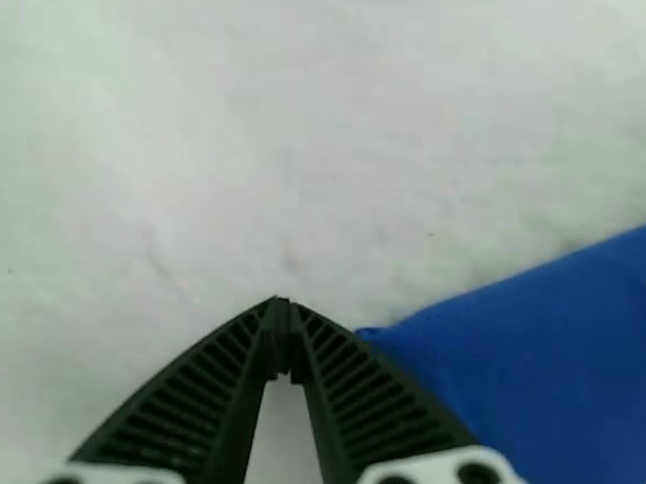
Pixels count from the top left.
What's the range from the camera to the spot at <54, 14>? A rough figure will do. Answer: 11 cm or so.
Judge whether the spot at <239, 19> lies more than 7 cm away from the camera. True or false? Answer: true
How far would I have to move to get from the spot at <349, 475> to the spot at <423, 1> in a straight line? A rough figure will do. Answer: Looks like 9 cm.
From the camera's viewpoint, is the spot at <188, 296> closer in than the spot at <349, 475>? True or false? Answer: false
How far is the spot at <188, 296> from the spot at <115, 121>? A rough figure will do. Answer: Just about 4 cm.
